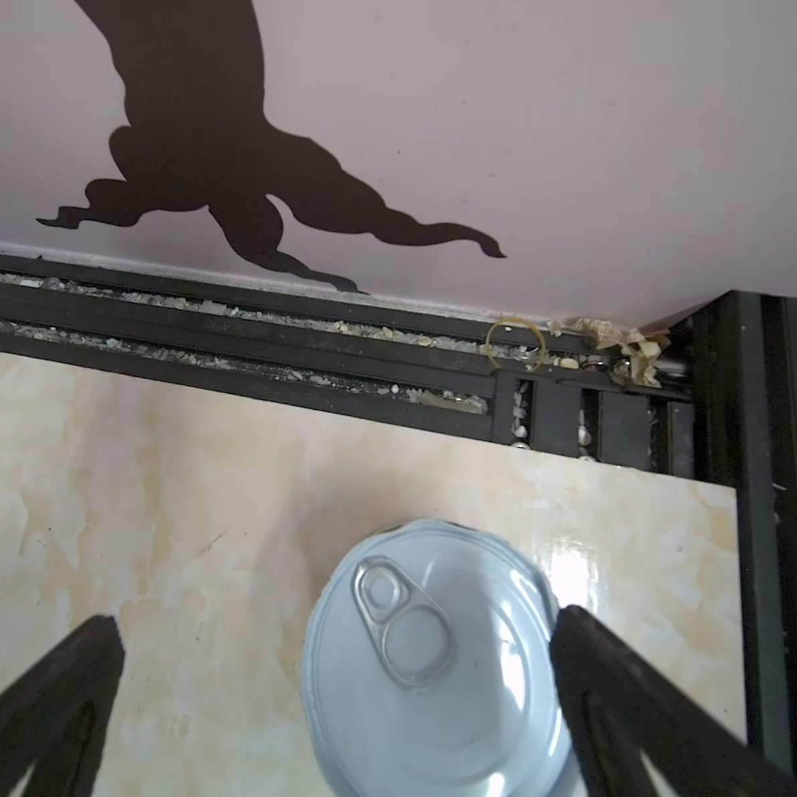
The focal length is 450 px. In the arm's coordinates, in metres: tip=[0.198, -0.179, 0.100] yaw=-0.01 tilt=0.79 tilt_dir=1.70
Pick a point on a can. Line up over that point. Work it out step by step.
Can: at (432, 662)
Going straight down, the gripper lands at: (345, 608)
Gap right in the image ≈ 0.023 m
Gap up in the image ≈ -0.013 m
Image right, in the arm's axes = (cos(yaw), sin(yaw)) = (cos(-0.01), sin(-0.01)) = (1.000, -0.010)
Image up, in the arm's axes = (-sin(yaw), cos(yaw)) = (0.010, 1.000)
Move = gap right * image right + gap up * image up = 0.023 * (1.000, -0.010) + (-0.013) * (0.010, 1.000) = (0.023, -0.013) m
New position = tip + move = (0.198, -0.179) + (0.023, -0.013) = (0.221, -0.192) m
Length of the move = sqrt(0.023^2 + (-0.013)^2) = 0.026 m
Lined up already (within 0.02 m)? 0.026 >= 0.02, so no
